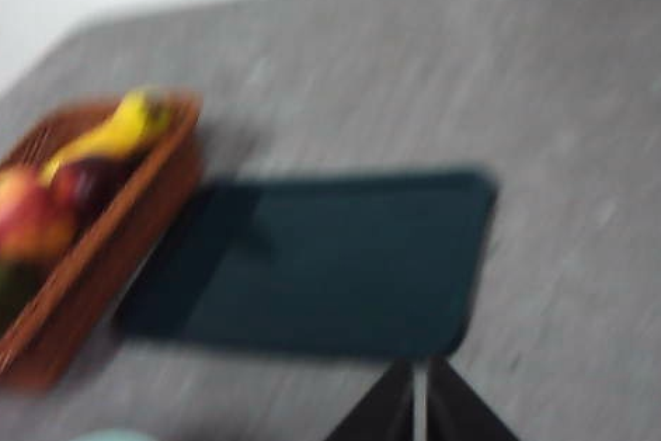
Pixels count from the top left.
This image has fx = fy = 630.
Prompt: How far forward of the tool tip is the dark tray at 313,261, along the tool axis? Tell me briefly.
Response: Around 12 inches to go.

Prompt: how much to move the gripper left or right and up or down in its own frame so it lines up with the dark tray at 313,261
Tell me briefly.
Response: Move the gripper 3 inches left and 4 inches down.

